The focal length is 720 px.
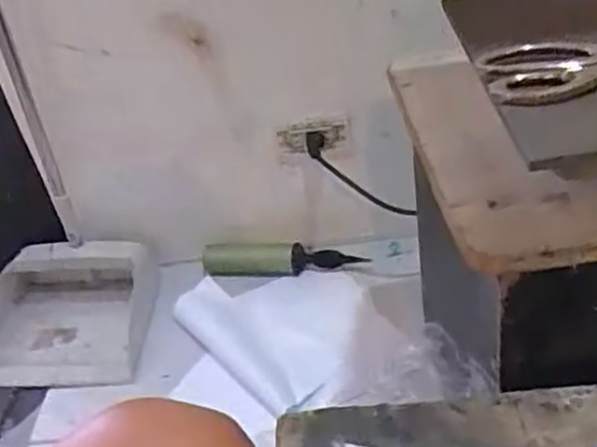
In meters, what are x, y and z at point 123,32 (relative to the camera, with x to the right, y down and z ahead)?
(-0.246, -0.270, 1.011)

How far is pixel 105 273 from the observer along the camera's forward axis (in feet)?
3.813

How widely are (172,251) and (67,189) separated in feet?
0.677

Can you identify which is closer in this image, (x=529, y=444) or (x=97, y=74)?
(x=529, y=444)

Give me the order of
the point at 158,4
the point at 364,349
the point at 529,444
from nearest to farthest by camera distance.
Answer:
the point at 529,444 → the point at 158,4 → the point at 364,349

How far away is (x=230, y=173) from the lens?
1.159 meters

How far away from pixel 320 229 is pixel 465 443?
2.497 ft

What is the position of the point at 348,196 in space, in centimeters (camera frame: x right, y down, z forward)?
(7.8, -4.2, 112.4)

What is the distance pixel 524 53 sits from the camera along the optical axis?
0.449 m

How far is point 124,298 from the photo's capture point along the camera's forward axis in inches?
46.27

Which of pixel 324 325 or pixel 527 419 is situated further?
pixel 324 325

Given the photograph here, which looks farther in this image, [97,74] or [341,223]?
[341,223]

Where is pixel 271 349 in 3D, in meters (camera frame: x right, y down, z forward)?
(-0.039, 0.184, 1.048)

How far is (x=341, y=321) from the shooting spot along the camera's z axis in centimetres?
107.3

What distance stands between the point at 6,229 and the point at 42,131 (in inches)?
16.59

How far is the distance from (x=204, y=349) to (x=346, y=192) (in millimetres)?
322

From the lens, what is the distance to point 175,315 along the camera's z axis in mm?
1091

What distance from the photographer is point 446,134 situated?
0.693 meters

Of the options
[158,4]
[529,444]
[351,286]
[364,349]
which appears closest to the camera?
[529,444]

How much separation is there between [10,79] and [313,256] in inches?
21.23

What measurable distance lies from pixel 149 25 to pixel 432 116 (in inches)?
18.14

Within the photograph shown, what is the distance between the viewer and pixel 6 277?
113.6 cm

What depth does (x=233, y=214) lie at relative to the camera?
1184 mm
